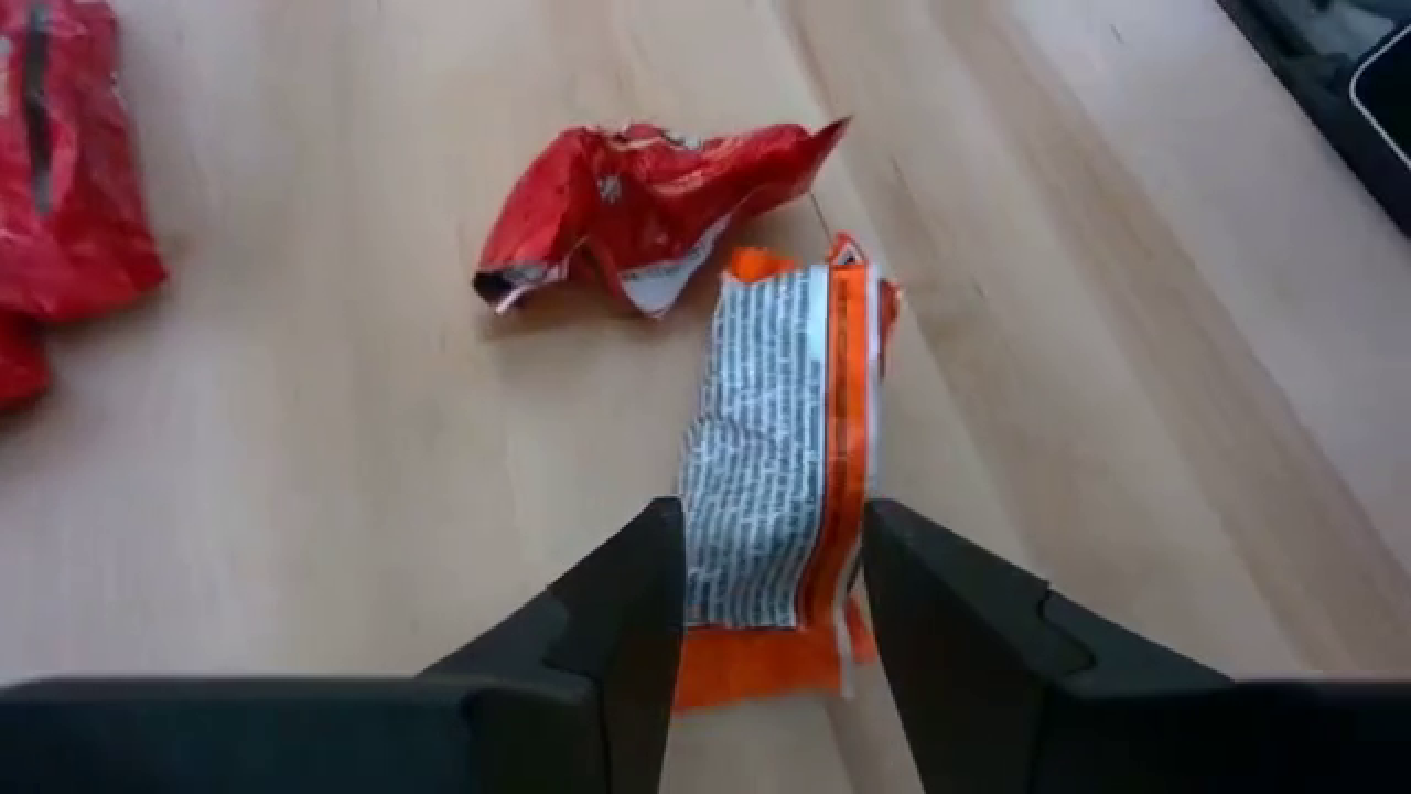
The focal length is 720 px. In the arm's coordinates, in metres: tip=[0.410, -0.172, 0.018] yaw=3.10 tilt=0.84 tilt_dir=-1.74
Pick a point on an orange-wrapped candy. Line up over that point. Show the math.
Orange-wrapped candy: pixel (777, 431)
Spot straight below the gripper: (777, 528)
Offset right in the image ~ -0.001 m
Offset up in the image ~ 0.014 m
Image right, in the arm's axes = (cos(yaw), sin(yaw)) = (cos(3.10), sin(3.10)) = (-0.999, 0.042)
Image up, in the arm's axes = (-sin(yaw), cos(yaw)) = (-0.042, -0.999)
Move = offset right * image right + offset up * image up = -0.001 * (-0.999, 0.042) + 0.014 * (-0.042, -0.999) = (0.000, -0.014) m
New position = tip + move = (0.410, -0.172) + (0.000, -0.014) = (0.410, -0.186) m
Distance to move = sqrt(0.000**2 + (-0.014)**2) = 0.014 m
Lined up already (within 0.02 m)? 0.014 < 0.02, so yes
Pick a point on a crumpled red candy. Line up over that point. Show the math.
Crumpled red candy: pixel (640, 204)
Spot straight below the gripper: (777, 528)
Offset right in the image ~ -0.024 m
Offset up in the image ~ 0.060 m
Image right, in the arm's axes = (cos(yaw), sin(yaw)) = (cos(3.10), sin(3.10)) = (-0.999, 0.042)
Image up, in the arm's axes = (-sin(yaw), cos(yaw)) = (-0.042, -0.999)
Move = offset right * image right + offset up * image up = -0.024 * (-0.999, 0.042) + 0.060 * (-0.042, -0.999) = (0.021, -0.061) m
New position = tip + move = (0.410, -0.172) + (0.021, -0.061) = (0.431, -0.233) m
Distance to move = sqrt(0.021**2 + (-0.061)**2) = 0.065 m
Lined up already (within 0.02 m)? 0.065 >= 0.02, so no
